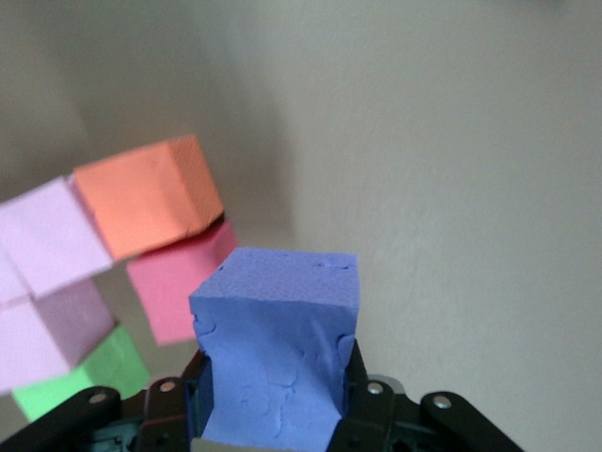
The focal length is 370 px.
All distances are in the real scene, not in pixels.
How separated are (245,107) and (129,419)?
0.690 feet

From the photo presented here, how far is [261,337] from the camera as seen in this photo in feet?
0.415

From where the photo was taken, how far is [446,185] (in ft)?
0.902

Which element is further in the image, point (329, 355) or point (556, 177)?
point (556, 177)

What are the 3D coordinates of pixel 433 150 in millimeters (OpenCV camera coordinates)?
(95, -59, 268)

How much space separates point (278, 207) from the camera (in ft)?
0.919

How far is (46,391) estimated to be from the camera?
0.261m

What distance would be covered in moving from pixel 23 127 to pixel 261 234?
0.189m

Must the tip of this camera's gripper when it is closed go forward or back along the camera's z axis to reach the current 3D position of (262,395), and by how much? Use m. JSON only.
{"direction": "back", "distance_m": 0.033}

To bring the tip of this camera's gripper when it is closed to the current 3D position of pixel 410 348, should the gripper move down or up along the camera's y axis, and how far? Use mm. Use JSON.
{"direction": "down", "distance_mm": 41}

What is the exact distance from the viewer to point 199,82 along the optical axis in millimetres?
255

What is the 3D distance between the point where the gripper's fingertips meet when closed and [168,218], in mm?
116

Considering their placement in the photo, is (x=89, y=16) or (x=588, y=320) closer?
(x=89, y=16)

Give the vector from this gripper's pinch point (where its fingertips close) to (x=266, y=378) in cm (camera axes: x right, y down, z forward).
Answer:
(-0.3, -1.0, -3.5)

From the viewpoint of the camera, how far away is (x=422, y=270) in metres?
0.294

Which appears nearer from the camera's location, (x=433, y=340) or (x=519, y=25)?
(x=519, y=25)

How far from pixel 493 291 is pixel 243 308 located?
25.0 centimetres

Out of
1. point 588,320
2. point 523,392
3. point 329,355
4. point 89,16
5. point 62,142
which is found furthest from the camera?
point 523,392

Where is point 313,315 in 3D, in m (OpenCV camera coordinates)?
(0.003, 0.029, 0.123)

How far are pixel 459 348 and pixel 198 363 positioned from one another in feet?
0.843

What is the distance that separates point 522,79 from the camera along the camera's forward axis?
25.4 centimetres

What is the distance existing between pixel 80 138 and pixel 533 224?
1.150ft

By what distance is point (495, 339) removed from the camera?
0.312 m

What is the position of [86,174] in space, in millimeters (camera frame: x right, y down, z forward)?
(-131, -33, 217)

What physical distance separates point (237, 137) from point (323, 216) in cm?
8.7

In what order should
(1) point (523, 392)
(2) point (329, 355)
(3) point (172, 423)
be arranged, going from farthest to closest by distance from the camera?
(1) point (523, 392) > (2) point (329, 355) > (3) point (172, 423)

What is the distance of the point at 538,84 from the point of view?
255mm
